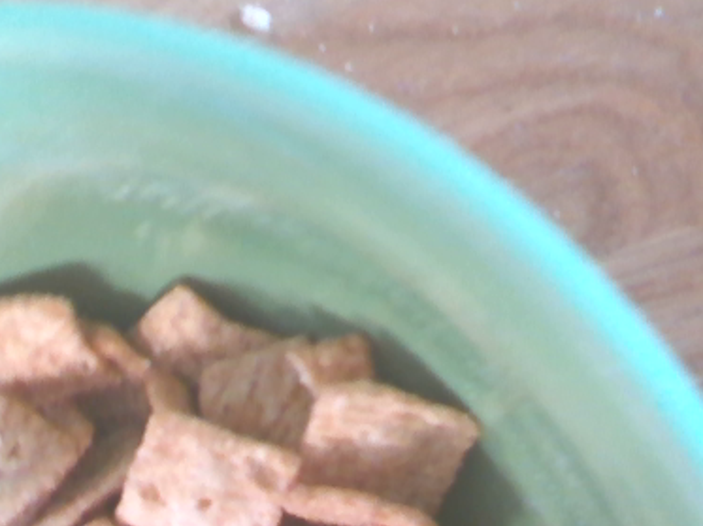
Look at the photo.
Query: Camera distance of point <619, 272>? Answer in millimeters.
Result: It's about 168 mm away.
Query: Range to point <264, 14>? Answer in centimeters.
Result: Close to 17.9 cm.
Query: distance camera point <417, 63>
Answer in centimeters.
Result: That's 17.4 cm.
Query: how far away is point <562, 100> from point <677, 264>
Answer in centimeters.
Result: About 2.9 cm.
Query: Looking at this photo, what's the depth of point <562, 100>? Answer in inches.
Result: 6.7 in from the camera.
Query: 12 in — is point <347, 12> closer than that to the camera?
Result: Yes
